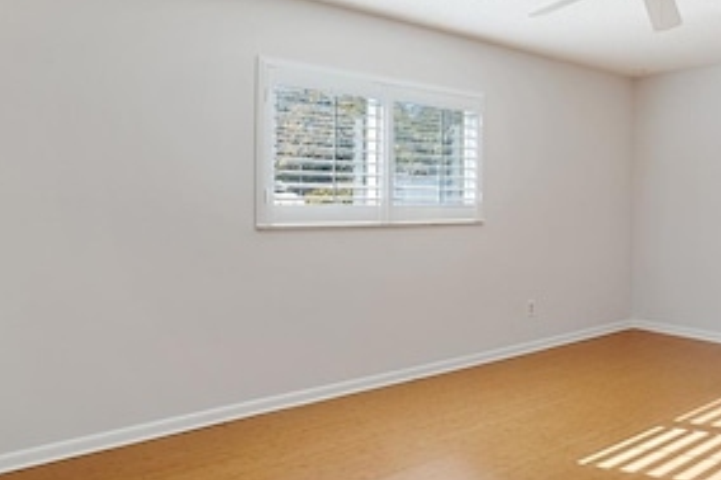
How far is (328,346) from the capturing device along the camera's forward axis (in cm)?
441

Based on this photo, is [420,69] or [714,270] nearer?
[420,69]

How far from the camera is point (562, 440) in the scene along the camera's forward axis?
11.5 ft

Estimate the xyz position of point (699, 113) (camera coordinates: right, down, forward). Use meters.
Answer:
(3.20, -1.20, 5.67)

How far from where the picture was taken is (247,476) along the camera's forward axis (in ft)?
10.7

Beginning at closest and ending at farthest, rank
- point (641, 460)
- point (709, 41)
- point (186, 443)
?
point (641, 460) → point (186, 443) → point (709, 41)

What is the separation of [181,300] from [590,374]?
2911 mm

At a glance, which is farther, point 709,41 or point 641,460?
point 709,41

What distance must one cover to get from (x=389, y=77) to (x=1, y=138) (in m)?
2.32

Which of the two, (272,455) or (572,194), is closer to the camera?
(272,455)

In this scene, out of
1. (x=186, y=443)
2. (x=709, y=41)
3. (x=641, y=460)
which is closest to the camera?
(x=641, y=460)

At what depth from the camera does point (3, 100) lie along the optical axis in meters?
3.33

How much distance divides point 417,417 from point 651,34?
10.6 feet

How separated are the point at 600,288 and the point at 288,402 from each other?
3338 millimetres

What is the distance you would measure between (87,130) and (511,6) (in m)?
2.58

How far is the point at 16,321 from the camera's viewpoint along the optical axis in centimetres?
343

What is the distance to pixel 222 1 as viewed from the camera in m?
3.91

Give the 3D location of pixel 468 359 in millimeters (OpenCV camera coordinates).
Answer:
(876, 922, 5106)

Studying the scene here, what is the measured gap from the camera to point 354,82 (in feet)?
14.4

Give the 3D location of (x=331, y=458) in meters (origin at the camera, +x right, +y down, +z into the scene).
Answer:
(-0.11, 1.08, 3.41)

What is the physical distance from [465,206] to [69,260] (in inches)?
107

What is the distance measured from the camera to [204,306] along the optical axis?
12.9 ft

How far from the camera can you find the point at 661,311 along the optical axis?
6131 millimetres
